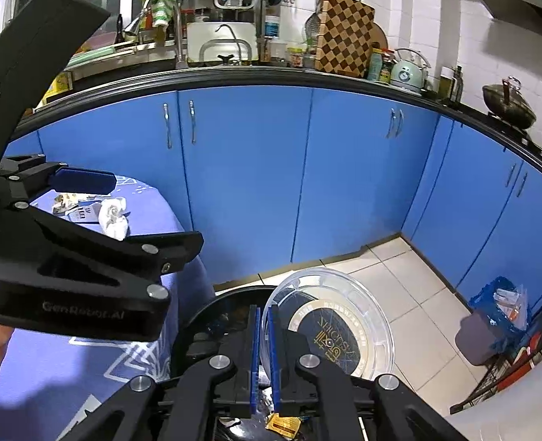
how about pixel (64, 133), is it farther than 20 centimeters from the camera yes
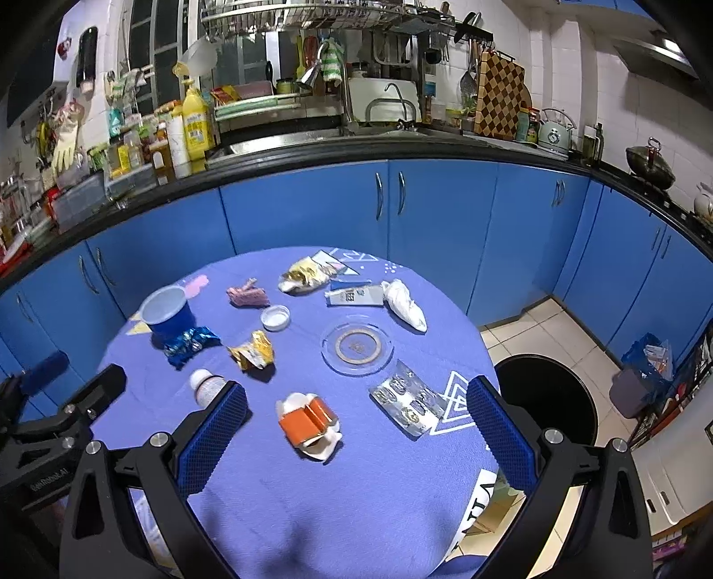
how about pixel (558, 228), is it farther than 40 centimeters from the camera yes
